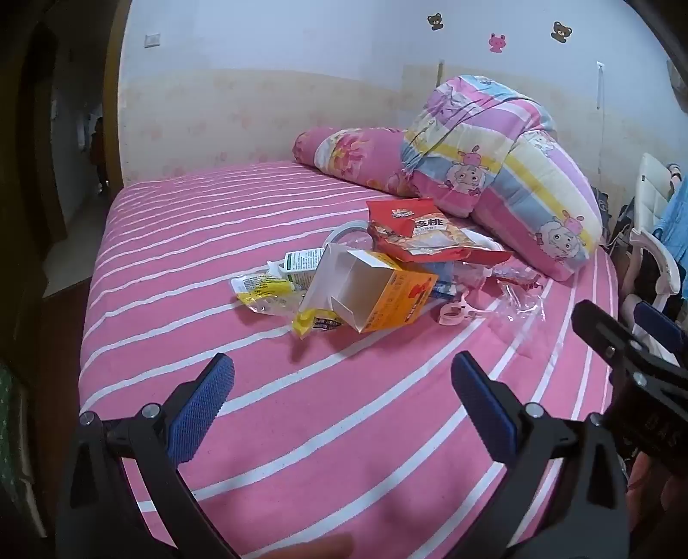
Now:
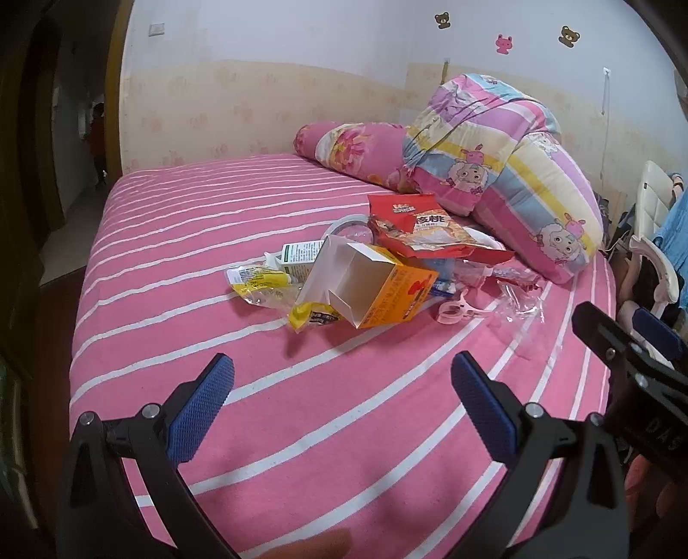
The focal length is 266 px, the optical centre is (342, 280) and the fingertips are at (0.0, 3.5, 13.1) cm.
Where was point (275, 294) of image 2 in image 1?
[279, 301]
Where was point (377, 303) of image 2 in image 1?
[378, 307]
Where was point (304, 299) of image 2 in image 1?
[307, 306]
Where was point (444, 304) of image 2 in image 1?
[446, 306]
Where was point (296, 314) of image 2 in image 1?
[300, 321]
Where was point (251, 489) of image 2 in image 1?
[261, 490]
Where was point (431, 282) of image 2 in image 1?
[431, 285]
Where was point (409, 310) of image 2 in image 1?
[410, 313]
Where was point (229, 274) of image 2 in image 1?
[233, 283]
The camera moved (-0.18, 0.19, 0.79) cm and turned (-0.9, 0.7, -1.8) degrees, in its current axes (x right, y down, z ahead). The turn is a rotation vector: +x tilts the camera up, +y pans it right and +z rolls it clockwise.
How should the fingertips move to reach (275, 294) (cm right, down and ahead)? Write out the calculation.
Match in image 1: (279, 301)
Lens distortion: small
Without the rotation = (279, 301) rotated by (0.9, -0.7, 1.8) degrees = (275, 295)
Shift in y = 295 − 294 = 1 px, too small to triangulate
Estimated depth ≈ 29.2 cm
Right of the camera = (x − centre x) × depth / focal length = (275 − 342) × 29.2 / 266 = -7.4 cm
Down from the camera = (y − centre y) × depth / focal length = (294 − 280) × 29.2 / 266 = 1.5 cm
From the fingertips = (right, down, depth) − fingertips = (-7.4, 1.5, 29.2) − (0.0, 3.5, 13.1) = (-7.4, -2.0, 16.1) cm
Is that point where the fingertips would close? no
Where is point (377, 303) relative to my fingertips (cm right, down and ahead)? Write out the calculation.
Match in image 1: (378, 307)
Lens distortion: small
Without the rotation = (378, 307) rotated by (0.9, -0.7, 1.8) degrees = (374, 304)
Shift in x = 374 − 377 = -3 px, too small to triangulate
Estimated depth ≈ 23.6 cm
Right of the camera = (x − centre x) × depth / focal length = (377 − 342) × 23.6 / 266 = 3.1 cm
Down from the camera = (y − centre y) × depth / focal length = (303 − 280) × 23.6 / 266 = 2.0 cm
From the fingertips = (right, down, depth) − fingertips = (3.1, 2.0, 23.6) − (0.0, 3.5, 13.1) = (3.1, -1.5, 10.5) cm
Is that point where the fingertips would close? no
